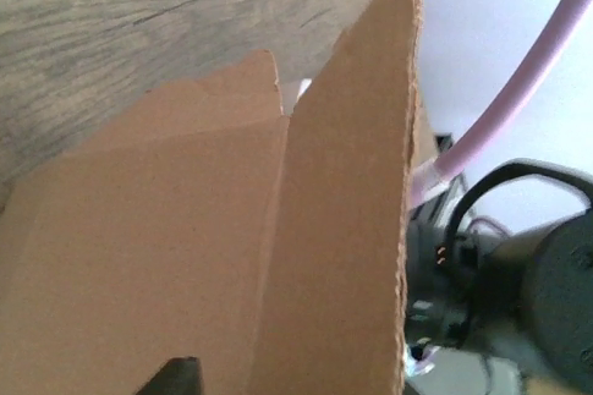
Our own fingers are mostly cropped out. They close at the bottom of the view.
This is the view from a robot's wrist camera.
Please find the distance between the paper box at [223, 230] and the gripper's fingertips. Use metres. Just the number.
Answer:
0.048
